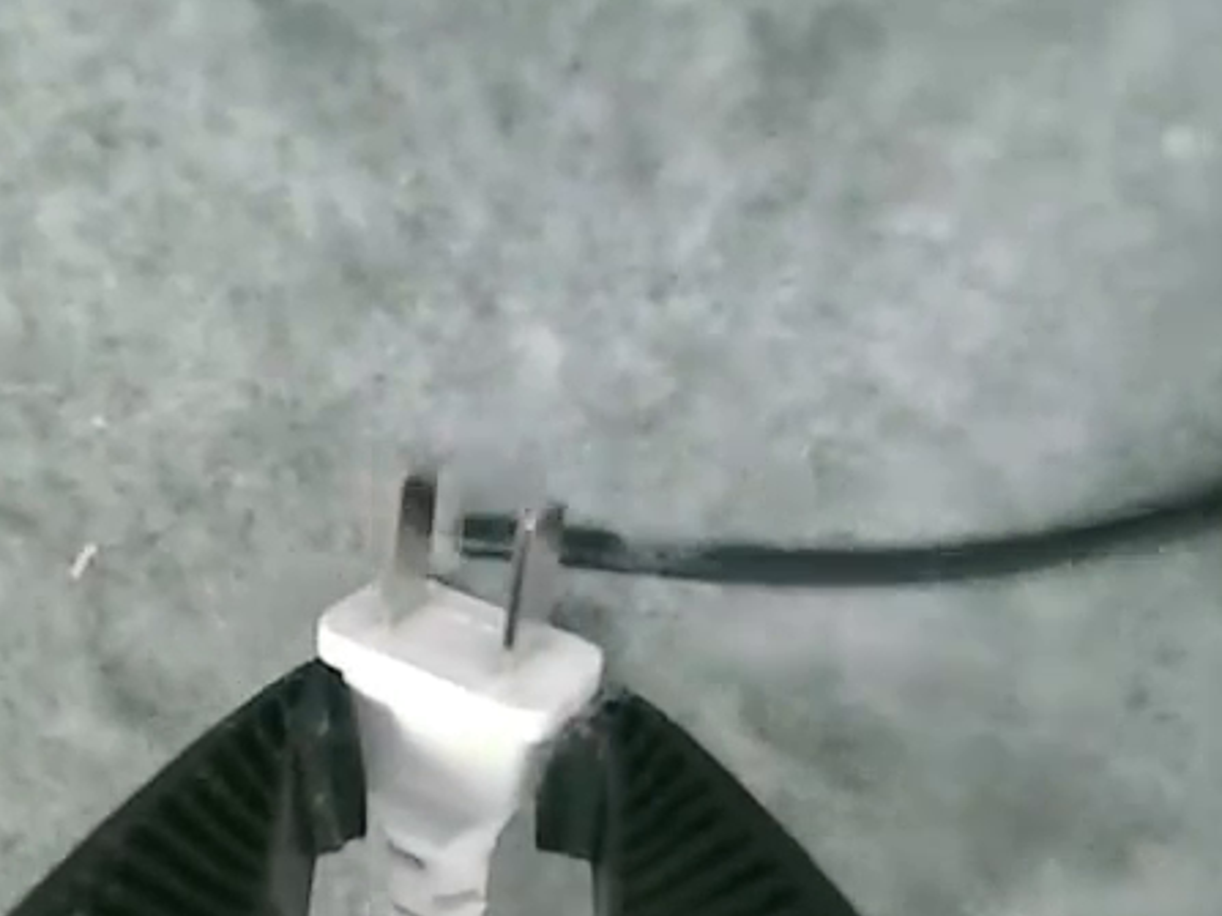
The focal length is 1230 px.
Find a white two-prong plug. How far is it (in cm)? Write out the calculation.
Position in the image: (463, 684)
Edges: (322, 661), (535, 761)
Size in the image = √((535 − 322)² + (761 − 661)²) = 235 px
Physical size ≈ 2.2 cm
Distance from the camera = focal length × physical size ÷ size in the image = 1230 × 2.2 ÷ 235 = 11.5 cm
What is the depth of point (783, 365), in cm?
11.1
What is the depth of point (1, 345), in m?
0.114
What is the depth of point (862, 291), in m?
0.108
